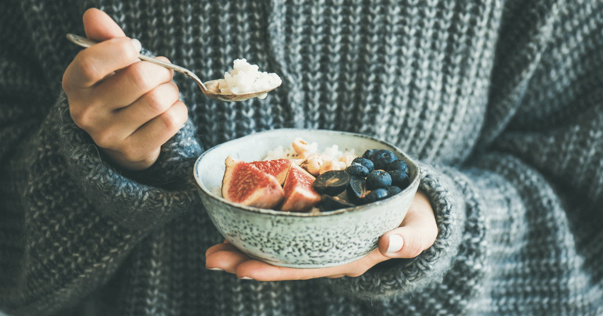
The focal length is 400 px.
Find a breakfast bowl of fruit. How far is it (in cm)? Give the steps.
Location: (305, 194)
Edges: (199, 192), (414, 194)
Span in pixels = √((414 - 199)² + (194 - 192)²) = 215 px
Real span ≈ 14.9 cm
Depth = focal length × real span / span in pixels = 400 × 14.9 / 215 = 27.7 cm
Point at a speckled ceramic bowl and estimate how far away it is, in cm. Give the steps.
Location: (301, 226)
Edges: (199, 192), (400, 219)
Span in pixels = √((400 - 199)² + (219 - 192)²) = 203 px
Real span ≈ 13.3 cm
Depth = focal length × real span / span in pixels = 400 × 13.3 / 203 = 26.2 cm
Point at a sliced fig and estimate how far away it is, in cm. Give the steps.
Location: (250, 185)
Edges: (224, 173), (281, 200)
Span in pixels = √((281 - 224)² + (200 - 173)²) = 63 px
Real span ≈ 4.4 cm
Depth = focal length × real span / span in pixels = 400 × 4.4 / 63 = 27.9 cm
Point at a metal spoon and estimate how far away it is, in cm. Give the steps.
Location: (204, 87)
Edges: (67, 35), (269, 91)
Span in pixels = √((269 - 67)² + (91 - 35)²) = 210 px
Real span ≈ 16.5 cm
Depth = focal length × real span / span in pixels = 400 × 16.5 / 210 = 31.4 cm
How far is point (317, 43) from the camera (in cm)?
42.0
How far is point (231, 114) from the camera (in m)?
0.41
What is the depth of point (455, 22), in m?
0.43
